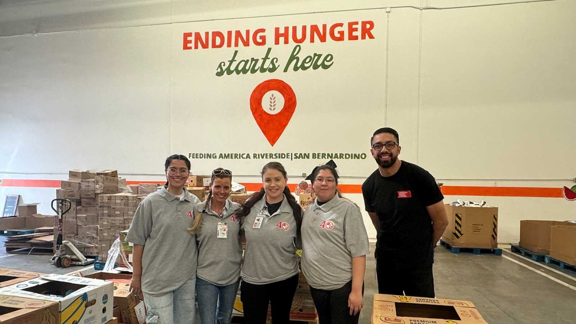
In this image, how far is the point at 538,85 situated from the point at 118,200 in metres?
8.21

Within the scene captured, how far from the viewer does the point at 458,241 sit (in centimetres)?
574

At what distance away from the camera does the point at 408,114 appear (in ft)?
21.7

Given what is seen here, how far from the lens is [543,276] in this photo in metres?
4.51

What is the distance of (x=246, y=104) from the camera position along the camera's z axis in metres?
7.28

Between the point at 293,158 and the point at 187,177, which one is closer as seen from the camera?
the point at 187,177

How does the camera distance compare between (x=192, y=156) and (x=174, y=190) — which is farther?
(x=192, y=156)

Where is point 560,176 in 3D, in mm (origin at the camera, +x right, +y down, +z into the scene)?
(5377, 294, 6199)

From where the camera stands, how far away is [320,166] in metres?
1.90

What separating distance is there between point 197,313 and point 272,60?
18.2 ft

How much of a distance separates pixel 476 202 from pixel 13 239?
28.9 feet

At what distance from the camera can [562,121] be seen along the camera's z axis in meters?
6.22

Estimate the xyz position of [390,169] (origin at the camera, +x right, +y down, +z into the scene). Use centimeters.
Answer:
(67, 5, 207)

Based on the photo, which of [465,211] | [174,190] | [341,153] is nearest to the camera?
[174,190]

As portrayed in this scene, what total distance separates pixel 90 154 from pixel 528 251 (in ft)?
32.0

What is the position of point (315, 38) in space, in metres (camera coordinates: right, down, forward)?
(0.60, -2.74, 6.95)

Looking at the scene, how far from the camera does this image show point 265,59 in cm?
720

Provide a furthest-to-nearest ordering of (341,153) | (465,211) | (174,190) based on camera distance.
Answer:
(341,153), (465,211), (174,190)

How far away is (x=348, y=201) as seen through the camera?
1878 mm

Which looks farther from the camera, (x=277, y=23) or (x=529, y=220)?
(x=277, y=23)

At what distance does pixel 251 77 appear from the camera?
727 cm

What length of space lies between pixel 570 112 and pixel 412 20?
141 inches

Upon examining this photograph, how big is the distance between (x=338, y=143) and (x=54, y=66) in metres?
7.64
